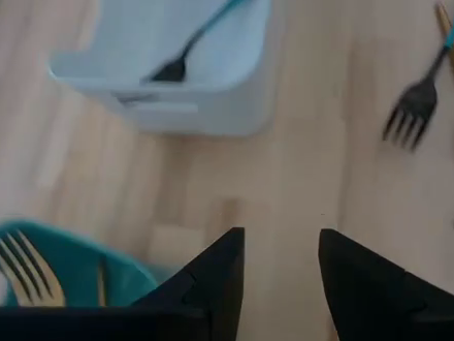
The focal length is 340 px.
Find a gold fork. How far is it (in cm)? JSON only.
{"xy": [29, 273], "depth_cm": 19.2}
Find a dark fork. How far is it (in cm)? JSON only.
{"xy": [414, 109], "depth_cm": 23.6}
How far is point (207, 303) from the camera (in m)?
0.061
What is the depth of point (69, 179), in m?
0.278
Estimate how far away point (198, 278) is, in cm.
7.0
